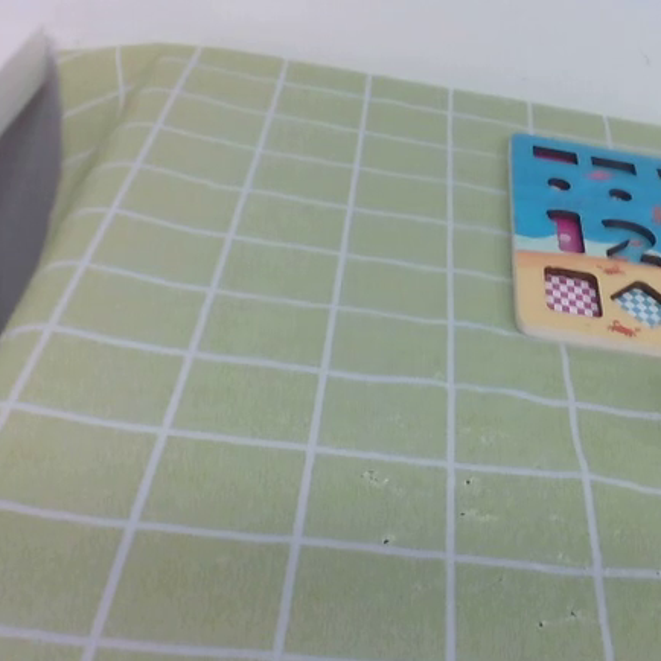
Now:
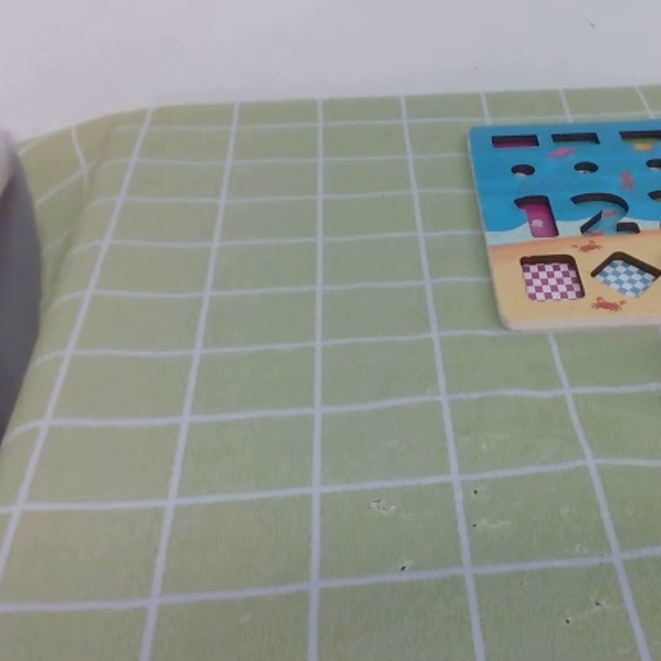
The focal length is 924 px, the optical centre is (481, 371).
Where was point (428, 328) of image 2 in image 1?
[445, 315]
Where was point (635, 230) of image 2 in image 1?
[659, 264]
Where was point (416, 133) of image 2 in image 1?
[459, 126]
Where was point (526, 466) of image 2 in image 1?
[521, 467]
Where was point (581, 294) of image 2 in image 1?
[598, 314]
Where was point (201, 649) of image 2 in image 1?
[173, 581]
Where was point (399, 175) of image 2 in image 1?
[437, 163]
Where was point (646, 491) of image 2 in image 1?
[635, 514]
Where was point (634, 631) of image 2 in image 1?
[604, 647]
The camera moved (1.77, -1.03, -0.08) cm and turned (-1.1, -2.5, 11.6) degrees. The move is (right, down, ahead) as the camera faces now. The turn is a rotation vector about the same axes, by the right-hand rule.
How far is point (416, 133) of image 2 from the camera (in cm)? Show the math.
Match in image 1: (459, 126)
Lens distortion: small
Corrected for the turn = (459, 126) rotated by (1.1, 2.5, -11.6) degrees = (448, 113)
Shift in x = 448 - 416 = 32 px
Pixels from centre = 448 - 481 = -33 px
Depth = (focal length * move right - pixels from centre * move ahead) / shift = (924 * 1.77 - (-33) * (-0.08)) / 32 = (1635.48 - 2.64) / 32 = 1632.84 / 32 = 51.0 cm
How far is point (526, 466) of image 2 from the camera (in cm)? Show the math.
Match in image 1: (521, 467)
Lens distortion: small
Corrected for the turn = (521, 467) rotated by (1.1, 2.5, -11.6) degrees = (578, 435)
Shift in x = 578 - 526 = 52 px
Pixels from centre = 578 - 481 = 97 px
Depth = (focal length * move right - pixels from centre * move ahead) / shift = (924 * 1.77 - 97 * (-0.08)) / 52 = (1635.48 - (-7.76)) / 52 = 1643.24 / 52 = 31.6 cm
